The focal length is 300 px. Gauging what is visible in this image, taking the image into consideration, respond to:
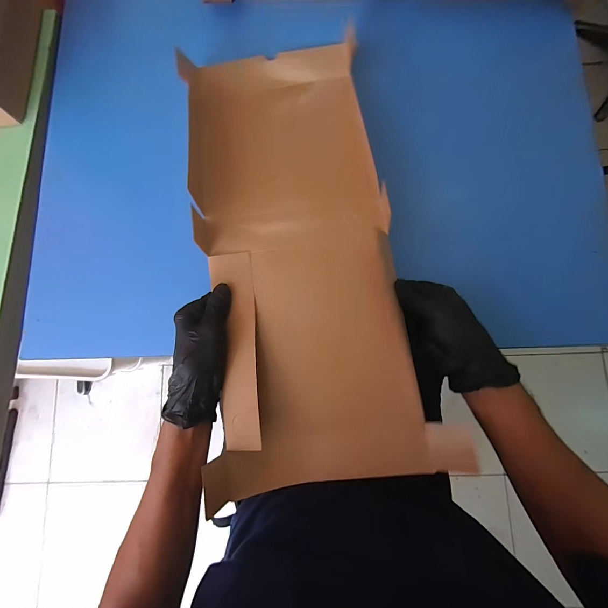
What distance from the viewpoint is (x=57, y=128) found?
0.466 metres

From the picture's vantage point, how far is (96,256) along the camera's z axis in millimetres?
549

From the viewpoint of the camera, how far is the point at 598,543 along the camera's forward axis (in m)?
0.272

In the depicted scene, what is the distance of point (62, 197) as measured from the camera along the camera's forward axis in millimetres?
478

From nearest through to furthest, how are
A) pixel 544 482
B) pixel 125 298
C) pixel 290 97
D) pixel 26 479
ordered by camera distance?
1. pixel 544 482
2. pixel 290 97
3. pixel 125 298
4. pixel 26 479

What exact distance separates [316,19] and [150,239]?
0.511m

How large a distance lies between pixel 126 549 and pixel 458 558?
1.461 ft

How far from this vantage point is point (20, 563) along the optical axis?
1.048m

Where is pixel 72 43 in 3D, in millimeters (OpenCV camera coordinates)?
(-377, -425, 489)

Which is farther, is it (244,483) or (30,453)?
(30,453)

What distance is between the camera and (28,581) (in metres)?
1.030

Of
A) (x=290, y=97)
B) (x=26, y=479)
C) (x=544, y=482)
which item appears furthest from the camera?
(x=26, y=479)

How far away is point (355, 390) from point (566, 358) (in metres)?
1.277

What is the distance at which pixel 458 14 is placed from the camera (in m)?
0.454

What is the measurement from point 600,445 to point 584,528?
1212mm

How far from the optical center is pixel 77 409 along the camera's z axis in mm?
1112

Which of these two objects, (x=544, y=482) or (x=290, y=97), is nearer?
(x=544, y=482)

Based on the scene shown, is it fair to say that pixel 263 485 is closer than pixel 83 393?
Yes

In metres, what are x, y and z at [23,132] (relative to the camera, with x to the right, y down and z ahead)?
(-0.425, -0.261, 0.454)

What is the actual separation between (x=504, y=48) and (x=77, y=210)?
73.0 cm

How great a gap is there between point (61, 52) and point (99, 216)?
0.251 meters

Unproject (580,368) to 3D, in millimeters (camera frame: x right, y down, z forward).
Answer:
(1045, 245, 1131)

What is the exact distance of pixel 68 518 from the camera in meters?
1.084
